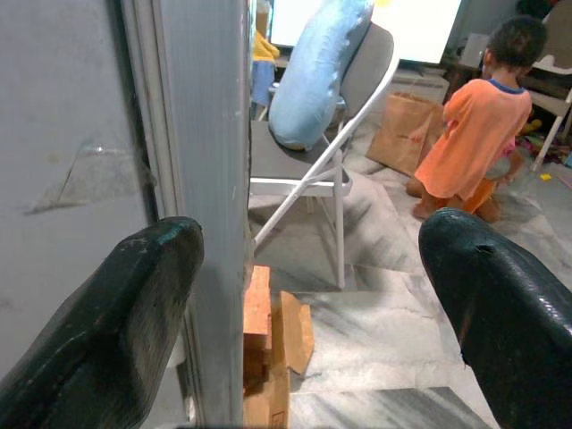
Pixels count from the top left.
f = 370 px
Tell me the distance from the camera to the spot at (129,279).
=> 6.6cm
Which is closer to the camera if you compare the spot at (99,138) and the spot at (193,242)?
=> the spot at (193,242)
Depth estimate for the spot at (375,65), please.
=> 82.6cm
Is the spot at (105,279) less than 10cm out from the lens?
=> yes
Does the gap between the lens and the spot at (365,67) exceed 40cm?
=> yes
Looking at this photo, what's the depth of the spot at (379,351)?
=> 100.5cm
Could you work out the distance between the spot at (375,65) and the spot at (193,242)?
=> 83.7cm
